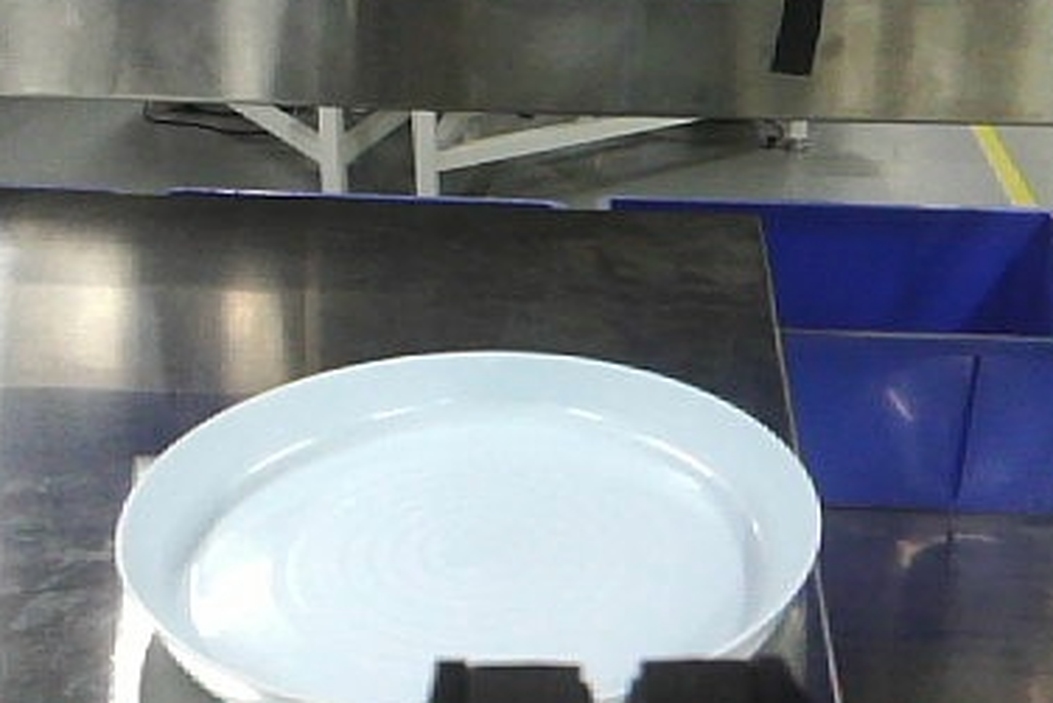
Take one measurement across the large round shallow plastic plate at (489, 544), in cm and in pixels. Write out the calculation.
Physical span ≈ 17.5 cm
Endpoints: (127, 588), (819, 505)
Apparent span = sqrt((819 - 127)^2 + (588 - 505)^2) = 697 px
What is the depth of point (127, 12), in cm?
62.2
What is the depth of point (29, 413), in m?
0.46
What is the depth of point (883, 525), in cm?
115.7
